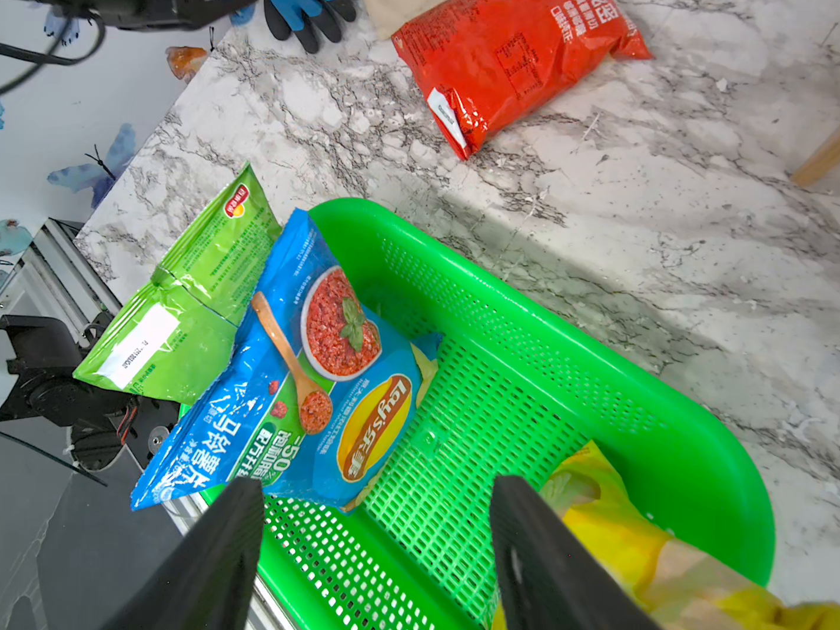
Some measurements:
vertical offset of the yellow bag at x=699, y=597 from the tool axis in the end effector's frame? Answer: 9.3 cm down
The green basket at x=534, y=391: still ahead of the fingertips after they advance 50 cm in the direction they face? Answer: No
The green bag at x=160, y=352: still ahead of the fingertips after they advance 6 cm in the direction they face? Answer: Yes
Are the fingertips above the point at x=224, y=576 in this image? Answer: Yes
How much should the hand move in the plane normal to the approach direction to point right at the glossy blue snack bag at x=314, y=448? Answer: 3.4 cm left, 10.9 cm down
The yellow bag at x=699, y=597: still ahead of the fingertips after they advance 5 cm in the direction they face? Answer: No
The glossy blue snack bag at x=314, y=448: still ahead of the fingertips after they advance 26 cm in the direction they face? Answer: No
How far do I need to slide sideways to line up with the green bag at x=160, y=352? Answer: 13.4 cm left
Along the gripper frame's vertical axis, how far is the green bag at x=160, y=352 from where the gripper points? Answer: 6.6 cm down
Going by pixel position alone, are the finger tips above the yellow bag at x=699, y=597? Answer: Yes
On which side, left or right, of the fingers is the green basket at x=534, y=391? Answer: Right
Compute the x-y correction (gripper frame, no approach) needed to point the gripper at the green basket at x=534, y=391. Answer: 14.6 cm right, 15.1 cm down
